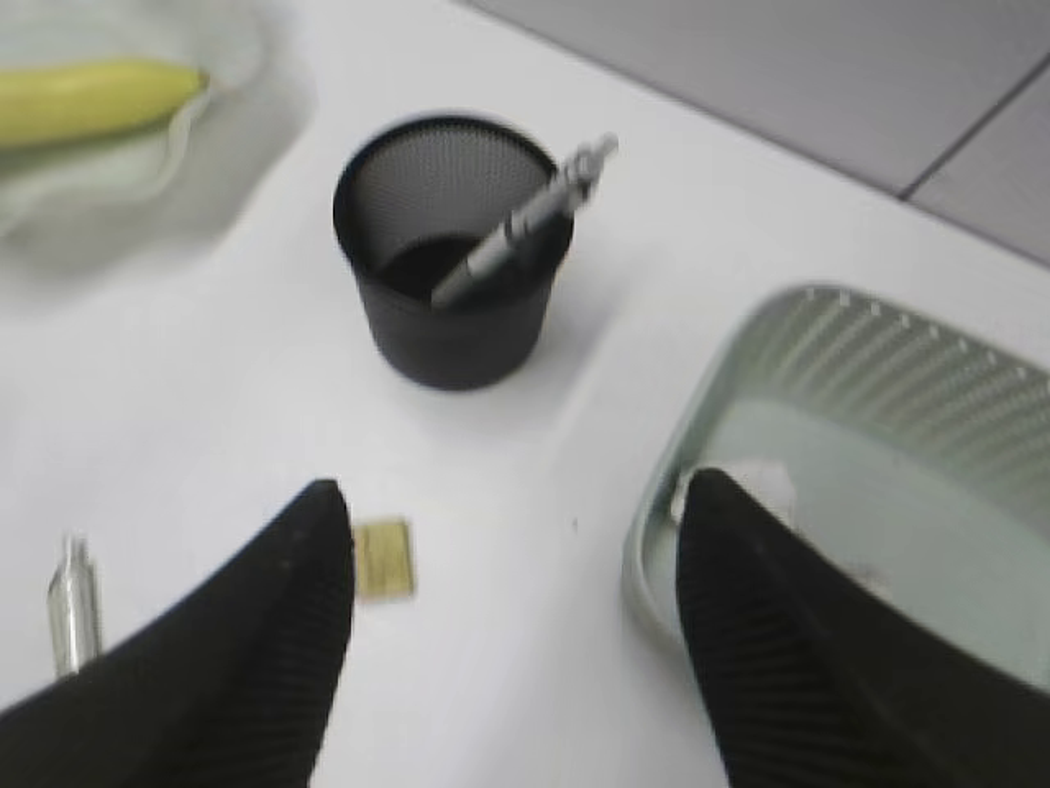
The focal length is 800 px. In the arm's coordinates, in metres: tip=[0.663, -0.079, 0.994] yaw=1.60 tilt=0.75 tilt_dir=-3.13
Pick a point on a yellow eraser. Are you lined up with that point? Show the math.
Yellow eraser: at (384, 573)
Where the gripper would land if it went straight down: (502, 594)
Offset right in the image ≈ -0.047 m
Offset up in the image ≈ 0.008 m
Image right, in the arm's axes = (cos(yaw), sin(yaw)) = (cos(1.60), sin(1.60)) = (-0.029, 1.000)
Image up, in the arm's axes = (-sin(yaw), cos(yaw)) = (-1.000, -0.029)
Move = offset right * image right + offset up * image up = -0.047 * (-0.029, 1.000) + 0.008 * (-1.000, -0.029) = (-0.007, -0.047) m
New position = tip + move = (0.663, -0.079) + (-0.007, -0.047) = (0.656, -0.126) m
Distance to move = sqrt((-0.007)^2 + (-0.047)^2) = 0.048 m
Lined up (within 0.02 m)? 0.048 >= 0.02, so no
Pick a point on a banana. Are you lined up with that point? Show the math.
Banana: at (104, 97)
Where the gripper would land if it went straight down: (502, 594)
Offset right in the image ≈ -0.179 m
Offset up in the image ≈ 0.216 m
Image right, in the arm's axes = (cos(yaw), sin(yaw)) = (cos(1.60), sin(1.60)) = (-0.029, 1.000)
Image up, in the arm's axes = (-sin(yaw), cos(yaw)) = (-1.000, -0.029)
Move = offset right * image right + offset up * image up = -0.179 * (-0.029, 1.000) + 0.216 * (-1.000, -0.029) = (-0.211, -0.185) m
New position = tip + move = (0.663, -0.079) + (-0.211, -0.185) = (0.452, -0.264) m
Distance to move = sqrt((-0.211)^2 + (-0.185)^2) = 0.281 m
Lined up (within 0.02 m)? 0.281 >= 0.02, so no
